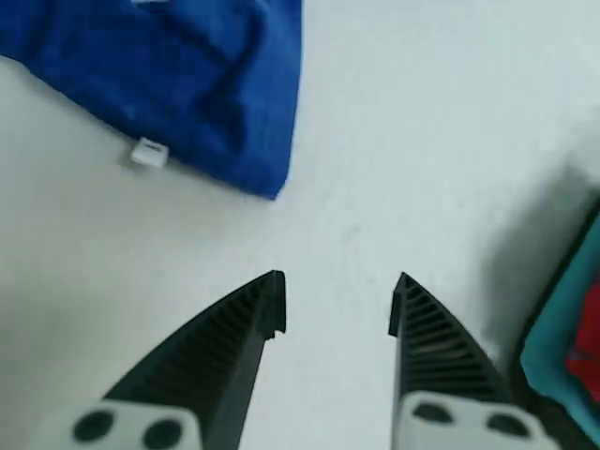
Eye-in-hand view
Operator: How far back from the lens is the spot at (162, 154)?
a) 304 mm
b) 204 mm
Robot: b) 204 mm
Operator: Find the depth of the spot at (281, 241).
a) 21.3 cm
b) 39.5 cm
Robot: a) 21.3 cm
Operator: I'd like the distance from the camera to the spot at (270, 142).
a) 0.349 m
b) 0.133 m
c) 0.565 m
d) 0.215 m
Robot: d) 0.215 m
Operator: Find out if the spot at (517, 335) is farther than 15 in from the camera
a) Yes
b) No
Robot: b) No
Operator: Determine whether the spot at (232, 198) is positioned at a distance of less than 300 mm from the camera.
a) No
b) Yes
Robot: b) Yes
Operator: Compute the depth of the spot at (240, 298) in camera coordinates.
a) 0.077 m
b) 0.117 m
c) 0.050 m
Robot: b) 0.117 m
